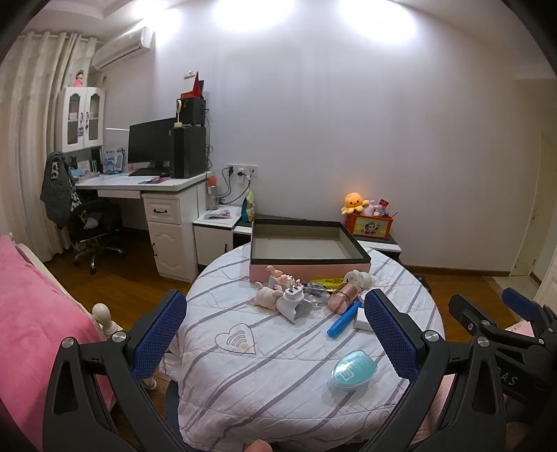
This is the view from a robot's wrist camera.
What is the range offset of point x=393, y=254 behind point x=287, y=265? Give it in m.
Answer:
0.86 meters
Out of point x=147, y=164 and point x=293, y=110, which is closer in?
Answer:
point x=293, y=110
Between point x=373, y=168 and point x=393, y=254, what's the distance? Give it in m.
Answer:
0.66 meters
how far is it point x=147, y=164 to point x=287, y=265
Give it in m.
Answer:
1.80 meters
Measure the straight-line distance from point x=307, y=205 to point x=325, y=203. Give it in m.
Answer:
0.14 meters
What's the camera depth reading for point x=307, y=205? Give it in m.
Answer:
1.66 meters
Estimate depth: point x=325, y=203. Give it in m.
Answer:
1.63 meters
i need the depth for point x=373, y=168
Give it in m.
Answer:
1.47 meters
